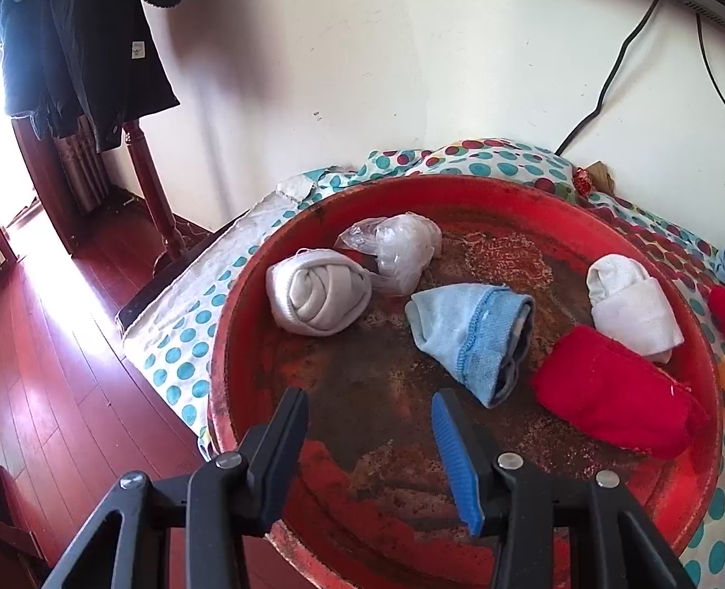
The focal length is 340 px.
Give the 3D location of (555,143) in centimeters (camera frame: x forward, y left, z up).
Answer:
(38.5, -26.9, 21.5)

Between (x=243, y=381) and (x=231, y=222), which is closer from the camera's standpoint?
(x=243, y=381)

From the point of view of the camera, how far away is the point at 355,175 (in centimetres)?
56.1

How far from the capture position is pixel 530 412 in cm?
16.5

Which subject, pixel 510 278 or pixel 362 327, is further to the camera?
pixel 510 278

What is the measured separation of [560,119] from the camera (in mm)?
360

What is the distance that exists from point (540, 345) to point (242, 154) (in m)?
0.85

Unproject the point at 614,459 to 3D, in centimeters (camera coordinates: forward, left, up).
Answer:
(13.6, -14.4, -9.3)

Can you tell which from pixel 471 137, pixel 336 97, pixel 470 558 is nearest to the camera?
pixel 470 558

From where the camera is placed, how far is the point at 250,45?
56.0 cm

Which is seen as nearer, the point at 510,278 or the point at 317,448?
the point at 317,448

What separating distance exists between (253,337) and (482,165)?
30.1 centimetres

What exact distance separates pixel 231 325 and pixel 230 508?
0.12 metres

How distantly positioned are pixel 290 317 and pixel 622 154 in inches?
18.21

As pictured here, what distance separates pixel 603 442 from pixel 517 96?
17.18 inches

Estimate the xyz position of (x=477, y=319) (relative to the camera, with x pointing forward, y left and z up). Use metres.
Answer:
(0.153, -0.054, -0.011)

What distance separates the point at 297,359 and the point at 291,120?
61.9 cm

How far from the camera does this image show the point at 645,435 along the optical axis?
0.368 feet

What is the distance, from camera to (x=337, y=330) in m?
0.20

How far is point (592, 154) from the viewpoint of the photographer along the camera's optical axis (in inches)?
14.12

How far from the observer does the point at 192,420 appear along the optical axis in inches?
12.45

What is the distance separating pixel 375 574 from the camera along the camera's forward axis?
0.11 metres

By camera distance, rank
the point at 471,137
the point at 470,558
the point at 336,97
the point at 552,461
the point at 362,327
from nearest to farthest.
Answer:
the point at 470,558
the point at 552,461
the point at 362,327
the point at 471,137
the point at 336,97
